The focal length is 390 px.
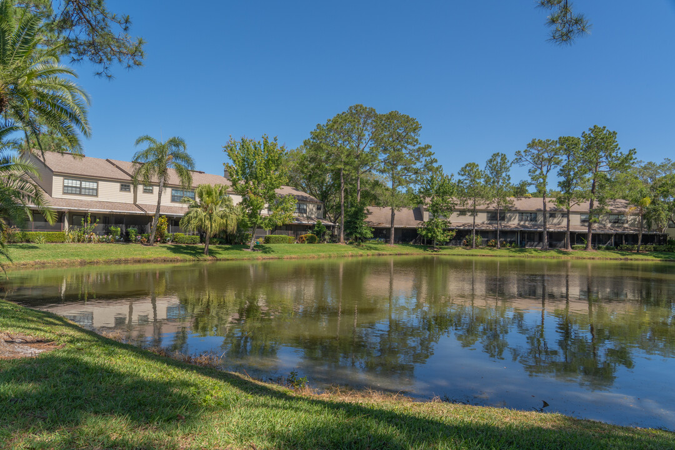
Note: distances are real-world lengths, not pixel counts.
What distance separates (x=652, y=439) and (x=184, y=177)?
3560cm

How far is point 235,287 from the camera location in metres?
19.0

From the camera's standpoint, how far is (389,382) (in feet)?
25.3

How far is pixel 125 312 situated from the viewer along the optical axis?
1307 cm

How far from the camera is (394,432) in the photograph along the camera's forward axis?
4043 millimetres

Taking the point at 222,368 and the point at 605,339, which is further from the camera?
the point at 605,339

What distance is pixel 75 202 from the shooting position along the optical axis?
113ft

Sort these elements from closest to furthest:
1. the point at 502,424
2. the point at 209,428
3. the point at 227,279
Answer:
the point at 209,428 < the point at 502,424 < the point at 227,279

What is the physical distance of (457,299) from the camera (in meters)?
17.3

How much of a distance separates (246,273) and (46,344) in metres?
17.9

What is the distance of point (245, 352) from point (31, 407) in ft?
18.0

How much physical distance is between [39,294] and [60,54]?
9843mm

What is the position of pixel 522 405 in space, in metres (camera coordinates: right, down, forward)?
(3.24, 3.18, 6.80)

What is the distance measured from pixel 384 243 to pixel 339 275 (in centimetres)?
3135

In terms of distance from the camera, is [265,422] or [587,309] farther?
[587,309]

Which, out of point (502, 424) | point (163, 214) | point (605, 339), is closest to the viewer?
point (502, 424)

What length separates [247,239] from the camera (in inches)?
1613

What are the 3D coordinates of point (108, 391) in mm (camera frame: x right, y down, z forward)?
(-2757, 2005, 4664)

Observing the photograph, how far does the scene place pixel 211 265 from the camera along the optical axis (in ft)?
96.9

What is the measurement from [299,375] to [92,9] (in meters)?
10.4

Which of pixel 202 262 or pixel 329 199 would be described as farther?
pixel 329 199

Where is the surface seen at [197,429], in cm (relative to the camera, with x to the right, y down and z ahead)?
(-140, 204, 388)

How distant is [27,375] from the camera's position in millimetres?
4930
